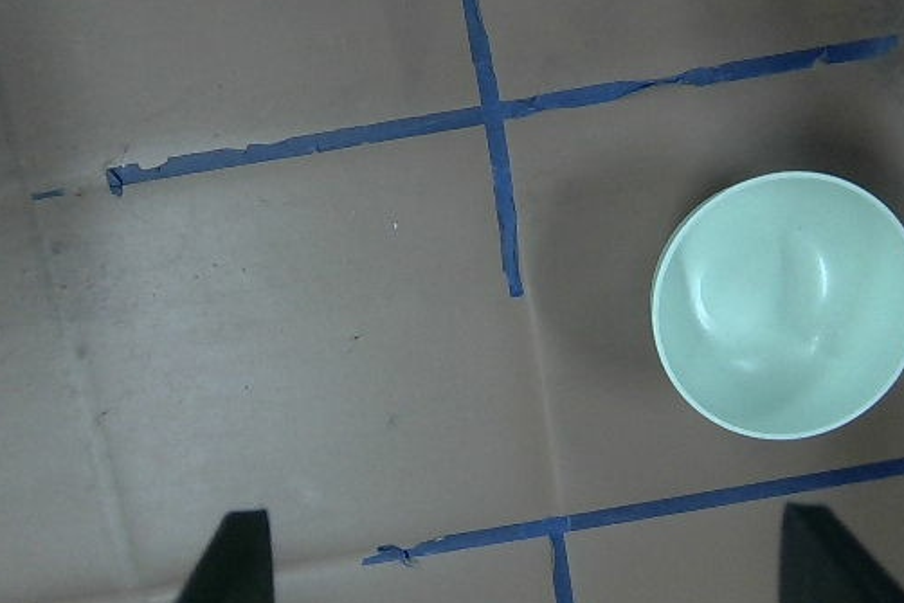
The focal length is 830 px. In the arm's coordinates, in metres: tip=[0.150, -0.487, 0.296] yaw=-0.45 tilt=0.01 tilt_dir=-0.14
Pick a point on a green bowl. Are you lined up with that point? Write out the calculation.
Green bowl: at (789, 279)
Going straight down, the gripper lands at: (476, 282)
Offset right in the image ≈ 0.172 m
Offset up in the image ≈ -0.001 m
Image right, in the arm's axes = (cos(yaw), sin(yaw)) = (cos(-0.45), sin(-0.45)) = (0.900, -0.435)
Image up, in the arm's axes = (-sin(yaw), cos(yaw)) = (0.435, 0.900)
Move = offset right × image right + offset up × image up = 0.172 × (0.900, -0.435) + (-0.001) × (0.435, 0.900) = (0.154, -0.076) m
New position = tip + move = (0.150, -0.487) + (0.154, -0.076) = (0.304, -0.563) m
Distance to move = √(0.154² + (-0.076)²) = 0.172 m
Lined up (within 0.02 m)? 0.172 ≥ 0.02, so no
